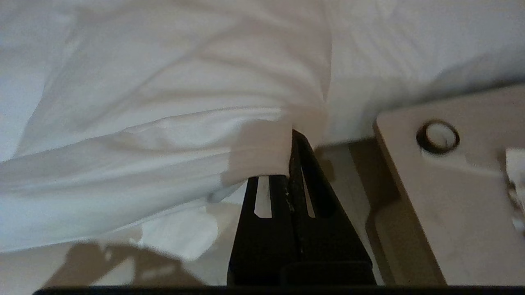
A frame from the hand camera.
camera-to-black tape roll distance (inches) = 18
